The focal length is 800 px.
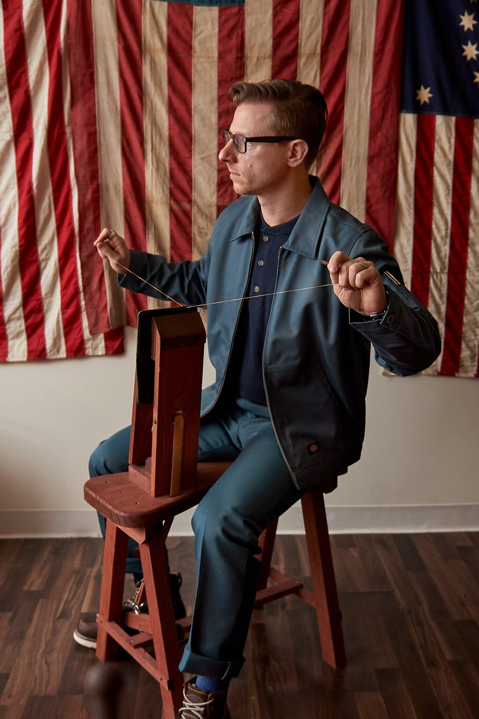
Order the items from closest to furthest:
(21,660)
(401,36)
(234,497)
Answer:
(234,497) → (21,660) → (401,36)

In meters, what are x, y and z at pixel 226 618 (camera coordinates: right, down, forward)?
(-0.03, 0.61, 1.86)

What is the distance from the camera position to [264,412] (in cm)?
217

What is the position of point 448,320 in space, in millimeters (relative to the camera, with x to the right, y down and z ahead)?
(763, -144, 2946)

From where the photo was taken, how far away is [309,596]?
91.7 inches

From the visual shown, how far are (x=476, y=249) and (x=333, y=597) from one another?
1.37m

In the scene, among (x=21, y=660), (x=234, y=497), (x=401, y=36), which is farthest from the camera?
(x=401, y=36)

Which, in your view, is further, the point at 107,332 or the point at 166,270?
the point at 107,332

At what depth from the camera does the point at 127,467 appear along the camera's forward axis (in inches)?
87.0

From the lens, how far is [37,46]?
8.83ft

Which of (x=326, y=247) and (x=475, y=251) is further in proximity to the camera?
(x=475, y=251)

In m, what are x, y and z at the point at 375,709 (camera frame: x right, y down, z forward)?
(0.36, 0.92, 2.10)

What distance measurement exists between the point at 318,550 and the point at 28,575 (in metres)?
1.13

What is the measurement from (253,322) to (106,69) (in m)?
1.16

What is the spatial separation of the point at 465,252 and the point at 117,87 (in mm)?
1352

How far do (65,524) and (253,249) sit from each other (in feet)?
4.89

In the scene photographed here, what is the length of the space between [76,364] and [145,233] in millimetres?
560

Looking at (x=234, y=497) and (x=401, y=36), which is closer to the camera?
(x=234, y=497)

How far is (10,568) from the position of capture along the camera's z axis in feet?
9.24

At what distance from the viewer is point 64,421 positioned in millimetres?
3033

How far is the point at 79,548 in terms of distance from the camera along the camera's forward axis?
2983 millimetres

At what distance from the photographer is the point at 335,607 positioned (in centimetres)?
228

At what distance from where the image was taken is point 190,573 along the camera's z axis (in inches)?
111
